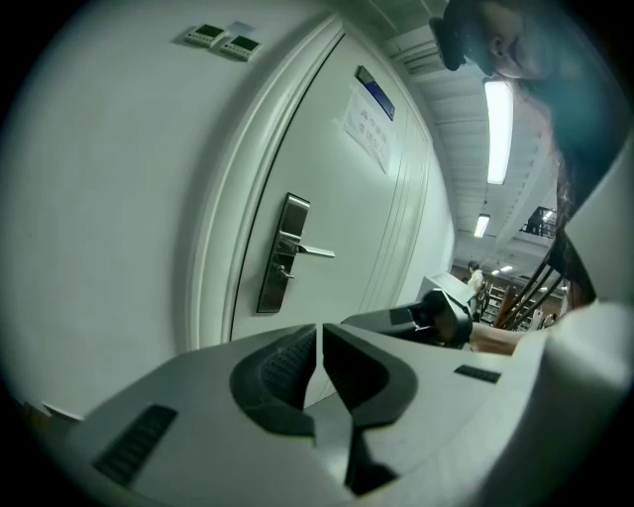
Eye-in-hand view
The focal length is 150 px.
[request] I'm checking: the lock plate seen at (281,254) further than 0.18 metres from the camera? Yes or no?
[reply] yes
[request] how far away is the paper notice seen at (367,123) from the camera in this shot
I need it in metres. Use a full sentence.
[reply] Along the camera's viewing axis, the paper notice seen at (367,123) is 0.453 metres out.
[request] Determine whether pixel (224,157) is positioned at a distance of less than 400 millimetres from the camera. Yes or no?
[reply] yes
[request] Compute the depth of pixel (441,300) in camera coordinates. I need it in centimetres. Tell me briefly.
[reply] Pixel (441,300) appears at a camera distance of 13.5 centimetres.
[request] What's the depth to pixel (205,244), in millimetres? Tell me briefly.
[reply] The distance from the camera to pixel (205,244) is 256 millimetres.
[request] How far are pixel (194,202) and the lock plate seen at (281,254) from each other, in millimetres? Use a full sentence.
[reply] In the real scene, pixel (194,202) and the lock plate seen at (281,254) are separated by 232 millimetres, point to point.
